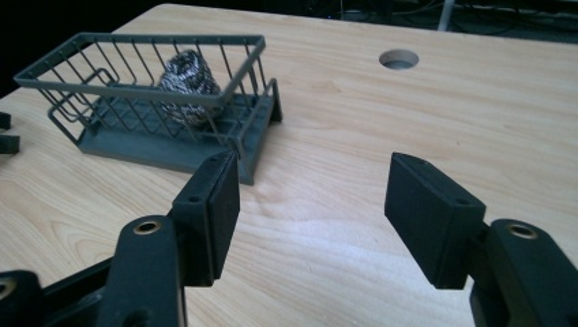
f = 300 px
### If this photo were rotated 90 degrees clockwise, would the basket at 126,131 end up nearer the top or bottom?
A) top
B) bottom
A)

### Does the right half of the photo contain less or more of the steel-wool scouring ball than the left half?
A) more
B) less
B)

